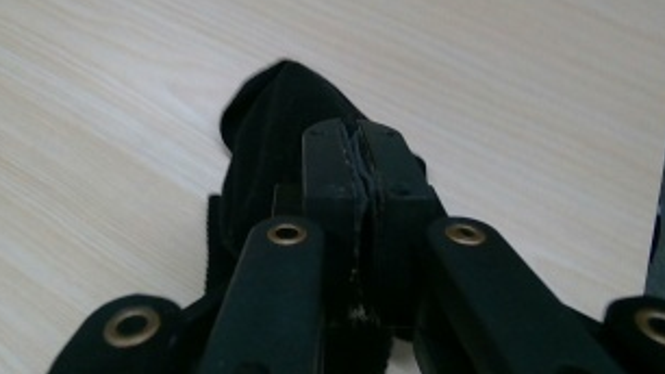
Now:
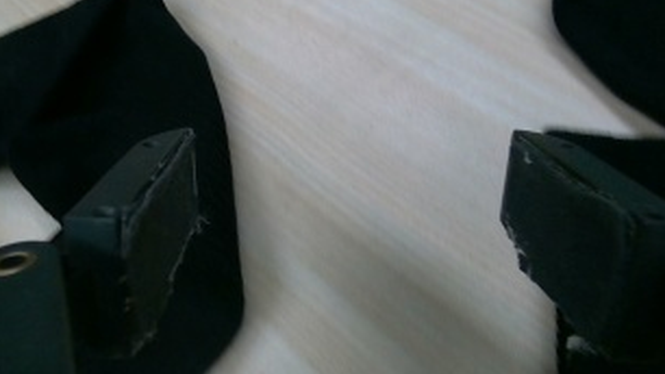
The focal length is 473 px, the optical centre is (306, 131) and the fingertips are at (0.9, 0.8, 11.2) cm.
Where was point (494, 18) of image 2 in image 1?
[193, 133]
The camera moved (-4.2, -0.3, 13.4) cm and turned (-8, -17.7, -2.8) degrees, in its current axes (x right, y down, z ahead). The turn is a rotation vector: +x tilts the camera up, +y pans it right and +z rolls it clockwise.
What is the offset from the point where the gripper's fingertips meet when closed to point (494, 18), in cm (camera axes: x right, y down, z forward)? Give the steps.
Same point in image 1: (193, 133)
Lens distortion: small
Corrected for the turn = (193, 133) rotated by (8, 17.7, 2.8) degrees = (343, 65)
Parallax in x = 343 - 494 = -151 px
Pixels from centre = 343 - 306 = 37 px
Depth = (focal length * move right - pixels from centre * move ahead) / parallax = (473 * (-4.2) - 37 * 13.4) / (-151) = (-1986.6 - 495.8) / (-151) = -2482.4 / (-151) = 16.4 cm
Right of the camera = (x - centre x) * depth / focal length = (494 - 306) * 16.4 / 473 = 6.5 cm
Down from the camera = (y - centre y) * depth / focal length = (18 - 131) * 16.4 / 473 = -3.9 cm
From the fingertips = (right, down, depth) - fingertips = (6.5, -3.9, 16.4) - (0.9, 0.8, 11.2) = (5.6, -4.7, 5.2) cm
Between the fingers? no
